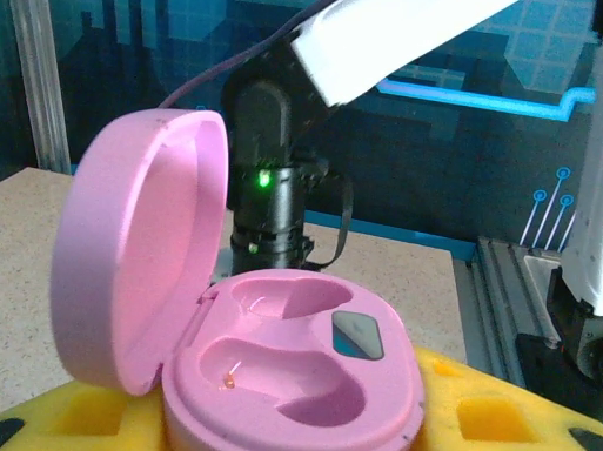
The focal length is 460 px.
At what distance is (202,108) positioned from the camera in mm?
702

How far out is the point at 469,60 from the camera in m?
0.592

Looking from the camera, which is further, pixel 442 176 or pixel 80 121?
pixel 80 121

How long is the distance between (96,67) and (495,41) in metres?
0.585

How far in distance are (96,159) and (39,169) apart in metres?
0.809

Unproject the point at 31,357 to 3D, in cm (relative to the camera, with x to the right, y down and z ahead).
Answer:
(-25.5, 12.5, 42.5)

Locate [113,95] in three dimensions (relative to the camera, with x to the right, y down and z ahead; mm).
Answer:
(-305, -211, 723)

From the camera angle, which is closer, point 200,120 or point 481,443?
point 481,443

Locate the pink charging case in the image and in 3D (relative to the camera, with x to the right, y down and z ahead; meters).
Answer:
[299, 378], at (0.000, 0.025, 0.076)

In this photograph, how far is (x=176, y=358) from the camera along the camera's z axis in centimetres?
7.5

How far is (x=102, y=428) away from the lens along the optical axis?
0.240 ft

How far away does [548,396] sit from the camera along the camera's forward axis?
16.71 inches

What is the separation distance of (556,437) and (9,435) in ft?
0.249

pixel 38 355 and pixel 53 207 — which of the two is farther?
pixel 53 207

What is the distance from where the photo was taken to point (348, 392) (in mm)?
73

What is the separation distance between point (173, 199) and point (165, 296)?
19 millimetres

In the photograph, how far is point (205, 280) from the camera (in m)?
0.102

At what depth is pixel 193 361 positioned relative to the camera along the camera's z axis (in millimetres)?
73
